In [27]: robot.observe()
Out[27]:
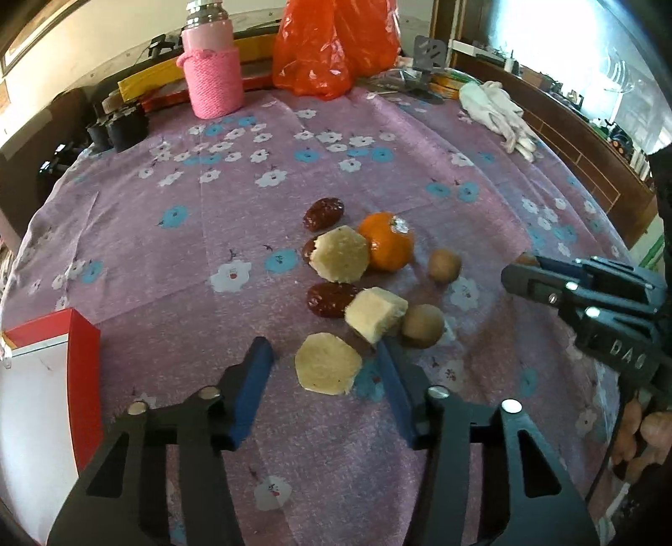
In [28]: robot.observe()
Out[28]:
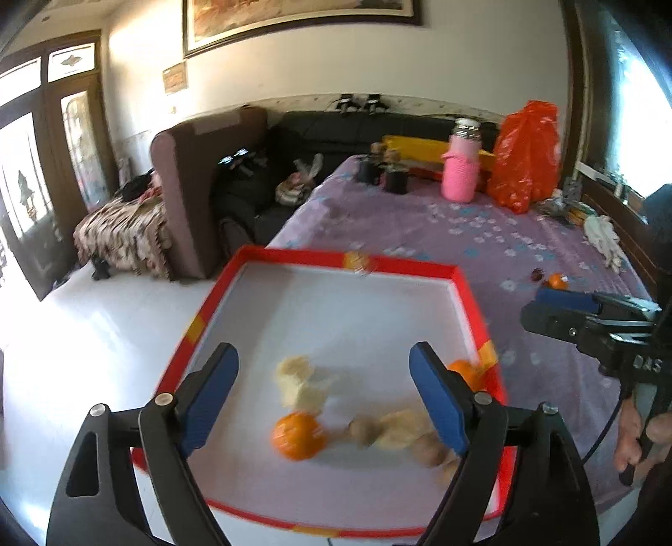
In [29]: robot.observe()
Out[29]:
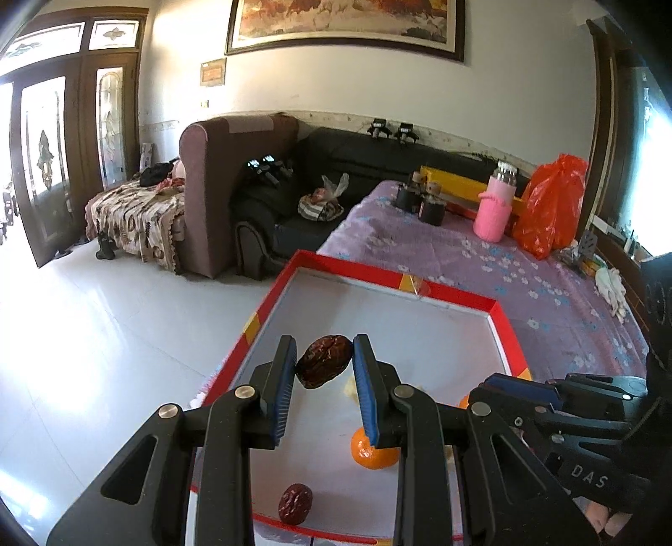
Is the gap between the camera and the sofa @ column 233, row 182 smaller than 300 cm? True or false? True.
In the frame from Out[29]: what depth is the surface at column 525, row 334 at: 26.9 cm.
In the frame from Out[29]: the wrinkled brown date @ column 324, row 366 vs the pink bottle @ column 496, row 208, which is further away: The pink bottle.
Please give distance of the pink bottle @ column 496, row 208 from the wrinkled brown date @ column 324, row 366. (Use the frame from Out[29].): 55.1 cm.
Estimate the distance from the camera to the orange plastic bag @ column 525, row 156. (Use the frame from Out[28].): 40.3 cm.
